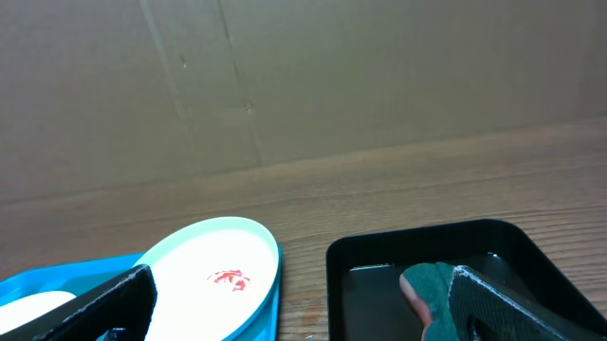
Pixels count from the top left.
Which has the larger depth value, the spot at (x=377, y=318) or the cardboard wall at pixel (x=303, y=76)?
The cardboard wall at pixel (x=303, y=76), I'd say.
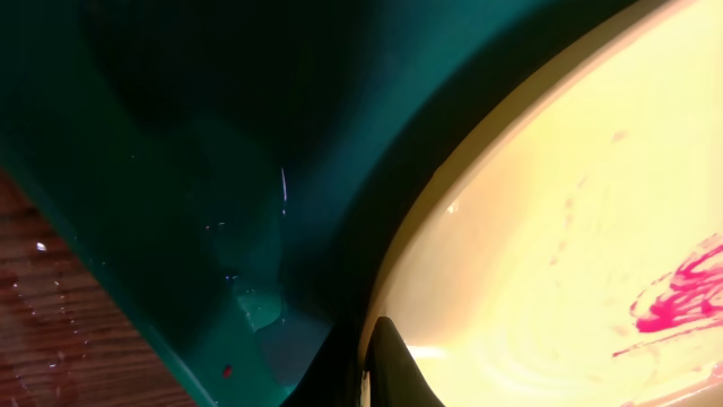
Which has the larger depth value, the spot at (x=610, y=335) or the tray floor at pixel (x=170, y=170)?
The spot at (x=610, y=335), I'd say.
